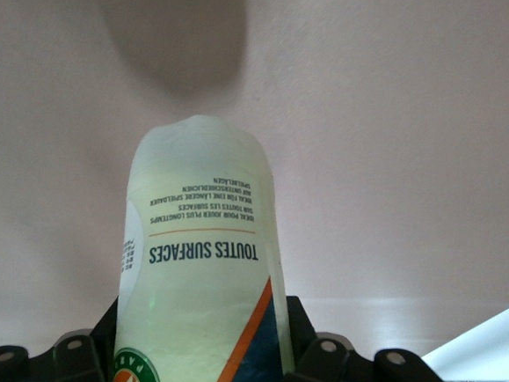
Q1. What's the depth of the can in this frame (millimeters)? No need to be exact.
A1. 120 mm

Q2. What's the vertical misalignment between the gripper heading and the can, seen in the wrist cam (millimeters)? No need to be exact.
A2. up by 42 mm

